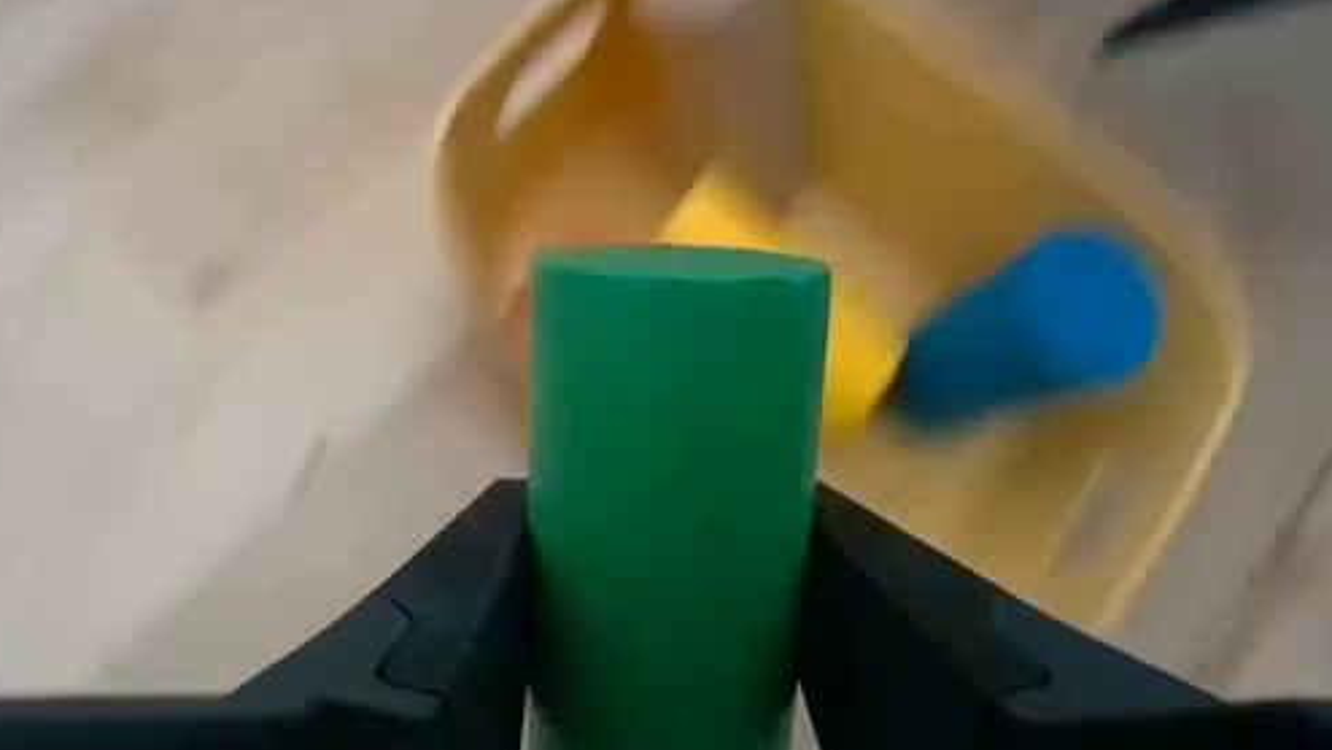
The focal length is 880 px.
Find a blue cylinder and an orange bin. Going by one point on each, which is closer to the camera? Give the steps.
Blue cylinder: at (1044, 335), depth ≈ 16.2 cm
Orange bin: at (955, 168), depth ≈ 19.5 cm
Comparison: 16.2 < 19.5
Closer to the camera: blue cylinder
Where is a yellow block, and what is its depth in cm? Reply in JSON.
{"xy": [715, 219], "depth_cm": 19.4}
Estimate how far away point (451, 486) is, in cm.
20.2
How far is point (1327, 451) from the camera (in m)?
0.235
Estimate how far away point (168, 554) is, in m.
0.190
